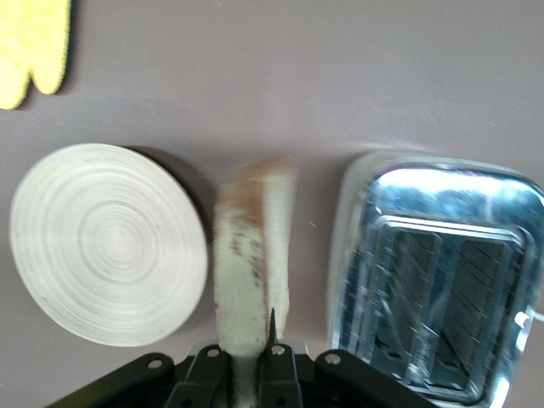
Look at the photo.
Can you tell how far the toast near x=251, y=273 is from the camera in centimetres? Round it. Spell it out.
Twelve centimetres
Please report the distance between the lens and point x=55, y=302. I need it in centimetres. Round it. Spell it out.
Fifty-one centimetres
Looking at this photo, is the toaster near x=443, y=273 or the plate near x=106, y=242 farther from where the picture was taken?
The plate
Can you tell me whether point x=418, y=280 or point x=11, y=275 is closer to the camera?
Point x=418, y=280
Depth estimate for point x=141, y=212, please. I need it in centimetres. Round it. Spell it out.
Forty-seven centimetres
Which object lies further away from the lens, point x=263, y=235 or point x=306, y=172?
Point x=306, y=172
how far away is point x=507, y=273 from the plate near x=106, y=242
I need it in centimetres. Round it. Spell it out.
Fifty centimetres
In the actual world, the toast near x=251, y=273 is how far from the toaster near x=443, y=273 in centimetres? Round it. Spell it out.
Twenty-one centimetres
